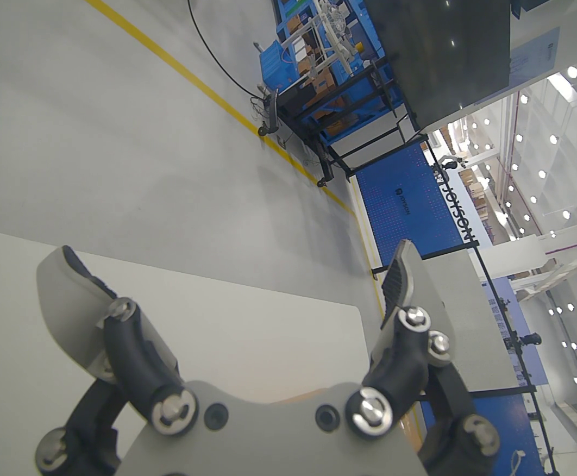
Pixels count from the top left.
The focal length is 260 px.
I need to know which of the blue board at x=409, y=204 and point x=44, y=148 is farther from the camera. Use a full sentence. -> From the camera's viewpoint, the farther of the blue board at x=409, y=204 and point x=44, y=148 is the blue board at x=409, y=204.
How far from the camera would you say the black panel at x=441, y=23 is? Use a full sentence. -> The black panel at x=441, y=23 lies at roughly 1.67 meters from the camera.
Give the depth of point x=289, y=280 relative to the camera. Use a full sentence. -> Along the camera's viewing axis, point x=289, y=280 is 1.74 meters out.
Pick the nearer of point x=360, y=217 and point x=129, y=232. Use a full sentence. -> When point x=360, y=217 and point x=129, y=232 are compared by distance to the camera, the closer is point x=129, y=232.
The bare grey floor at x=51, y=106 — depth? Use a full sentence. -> Relative to the camera, the bare grey floor at x=51, y=106 sits at a depth of 0.81 meters.
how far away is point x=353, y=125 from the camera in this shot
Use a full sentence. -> Judging by eye, point x=353, y=125 is 3.07 meters from the camera.
